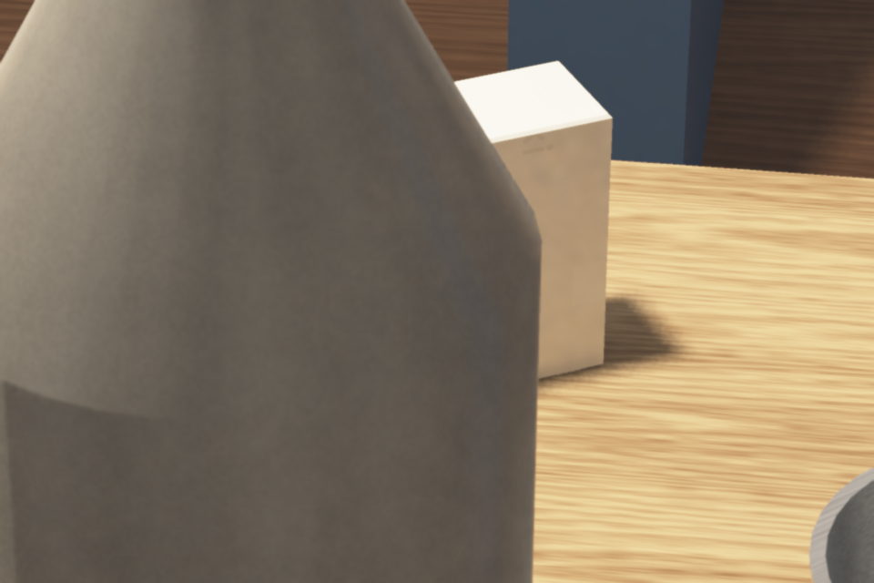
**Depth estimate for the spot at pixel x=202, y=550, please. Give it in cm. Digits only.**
49.3

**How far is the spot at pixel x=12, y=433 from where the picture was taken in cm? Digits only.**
49.4

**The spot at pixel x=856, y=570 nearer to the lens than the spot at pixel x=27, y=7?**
yes

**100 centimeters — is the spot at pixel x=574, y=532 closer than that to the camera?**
yes

